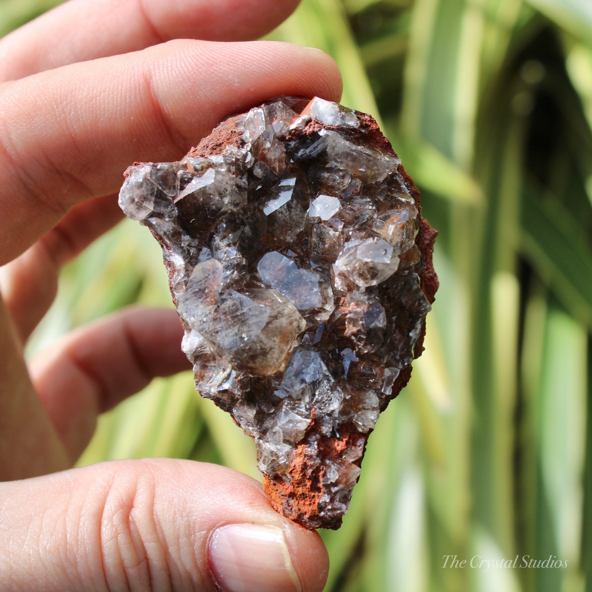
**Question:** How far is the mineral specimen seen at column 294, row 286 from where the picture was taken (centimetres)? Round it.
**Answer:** Looks like 13 centimetres.

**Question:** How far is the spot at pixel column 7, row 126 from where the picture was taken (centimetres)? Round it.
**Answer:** Looks like 14 centimetres.

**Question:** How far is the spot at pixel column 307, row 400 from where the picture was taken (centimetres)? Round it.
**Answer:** Looks like 13 centimetres.

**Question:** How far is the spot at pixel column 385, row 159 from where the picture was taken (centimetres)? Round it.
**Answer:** Looks like 13 centimetres.

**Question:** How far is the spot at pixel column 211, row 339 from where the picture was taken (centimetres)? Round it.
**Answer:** Looks like 13 centimetres.

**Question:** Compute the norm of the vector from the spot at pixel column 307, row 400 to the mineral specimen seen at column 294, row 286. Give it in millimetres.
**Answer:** 16 millimetres

